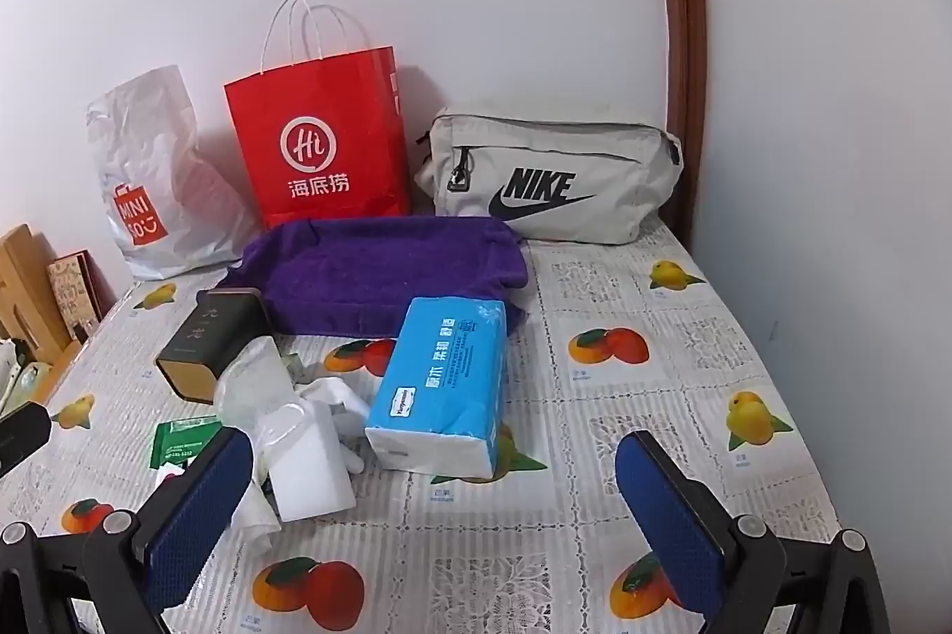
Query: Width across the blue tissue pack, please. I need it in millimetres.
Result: 91 millimetres.
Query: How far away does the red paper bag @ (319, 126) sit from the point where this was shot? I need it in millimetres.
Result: 536 millimetres.
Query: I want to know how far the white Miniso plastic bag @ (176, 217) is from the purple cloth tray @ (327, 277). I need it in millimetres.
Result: 252 millimetres.
